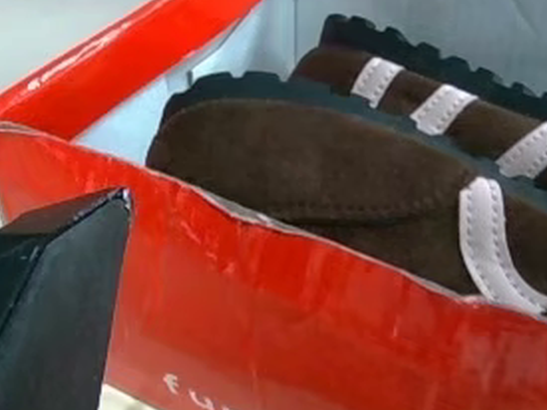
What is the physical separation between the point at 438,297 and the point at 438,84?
0.102m

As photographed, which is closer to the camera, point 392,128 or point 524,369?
point 524,369

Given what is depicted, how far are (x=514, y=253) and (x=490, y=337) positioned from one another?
0.152 feet

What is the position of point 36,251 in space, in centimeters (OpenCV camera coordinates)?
(-2.3, 0.5, 7.8)

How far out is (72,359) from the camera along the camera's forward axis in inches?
3.26

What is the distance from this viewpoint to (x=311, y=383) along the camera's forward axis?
170 millimetres

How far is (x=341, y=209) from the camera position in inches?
7.34

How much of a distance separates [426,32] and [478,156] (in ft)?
0.262

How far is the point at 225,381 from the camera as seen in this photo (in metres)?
0.190

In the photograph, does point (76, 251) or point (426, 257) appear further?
point (426, 257)

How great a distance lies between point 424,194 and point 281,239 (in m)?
0.049

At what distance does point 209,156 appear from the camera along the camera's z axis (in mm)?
199

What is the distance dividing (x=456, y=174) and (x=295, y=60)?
0.118 m

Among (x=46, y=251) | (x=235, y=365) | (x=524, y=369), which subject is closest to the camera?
(x=46, y=251)

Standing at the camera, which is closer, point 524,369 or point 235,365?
point 524,369

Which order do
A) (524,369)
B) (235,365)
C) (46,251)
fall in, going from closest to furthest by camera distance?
(46,251), (524,369), (235,365)

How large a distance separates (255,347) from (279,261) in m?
0.030

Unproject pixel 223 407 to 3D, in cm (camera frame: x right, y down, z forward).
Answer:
(-1.2, 5.0, 19.8)

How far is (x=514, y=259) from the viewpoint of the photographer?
0.175m

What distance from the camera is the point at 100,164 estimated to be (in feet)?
0.552

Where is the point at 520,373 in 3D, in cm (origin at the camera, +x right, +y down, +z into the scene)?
(4.3, 2.9, 13.5)

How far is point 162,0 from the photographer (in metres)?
0.226

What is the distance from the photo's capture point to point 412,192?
0.184m
